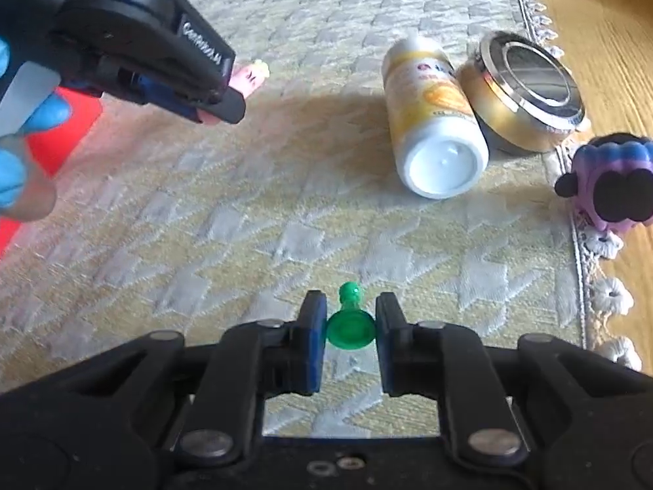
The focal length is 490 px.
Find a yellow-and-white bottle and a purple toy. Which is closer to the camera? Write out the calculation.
Yellow-and-white bottle: pixel (440, 151), depth ~ 22.3 cm
Purple toy: pixel (623, 177), depth ~ 18.9 cm
Compare the depths: 18.9 < 22.3
Answer: purple toy
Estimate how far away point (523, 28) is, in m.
0.402
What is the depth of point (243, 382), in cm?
7.2
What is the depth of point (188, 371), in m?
0.083
